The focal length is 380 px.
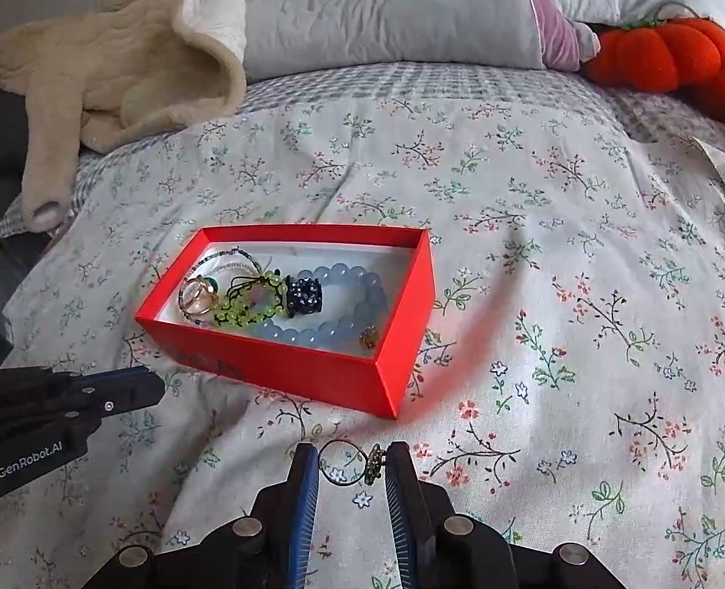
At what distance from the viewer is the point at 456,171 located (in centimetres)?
38.3

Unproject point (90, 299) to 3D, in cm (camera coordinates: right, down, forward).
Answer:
(-30.1, -0.7, 34.9)

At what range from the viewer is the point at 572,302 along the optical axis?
232 mm

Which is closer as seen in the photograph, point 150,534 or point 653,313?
point 150,534

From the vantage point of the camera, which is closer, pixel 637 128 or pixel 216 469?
pixel 216 469

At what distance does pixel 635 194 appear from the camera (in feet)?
1.030

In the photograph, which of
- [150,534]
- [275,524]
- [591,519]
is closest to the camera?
[275,524]

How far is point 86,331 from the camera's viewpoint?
31.6cm

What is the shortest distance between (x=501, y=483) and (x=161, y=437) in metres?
0.219

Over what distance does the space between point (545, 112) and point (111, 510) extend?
568mm

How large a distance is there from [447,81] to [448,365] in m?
0.475

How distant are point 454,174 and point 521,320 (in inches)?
8.44

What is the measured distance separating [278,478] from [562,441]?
157mm

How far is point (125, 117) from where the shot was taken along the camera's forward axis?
29.64 inches

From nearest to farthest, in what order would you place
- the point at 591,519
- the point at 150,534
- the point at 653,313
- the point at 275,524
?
the point at 275,524, the point at 591,519, the point at 150,534, the point at 653,313

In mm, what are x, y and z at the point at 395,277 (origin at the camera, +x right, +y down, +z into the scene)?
(18, -10, 213)

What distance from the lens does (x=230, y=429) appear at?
7.95 inches

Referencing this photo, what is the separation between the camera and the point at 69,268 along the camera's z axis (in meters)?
0.408

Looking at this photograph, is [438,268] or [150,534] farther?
[438,268]

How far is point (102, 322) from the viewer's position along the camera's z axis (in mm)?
320

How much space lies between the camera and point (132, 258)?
1.245 feet

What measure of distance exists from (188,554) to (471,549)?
5.9cm

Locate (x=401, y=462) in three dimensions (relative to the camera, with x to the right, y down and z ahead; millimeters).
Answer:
(11, 46, 98)
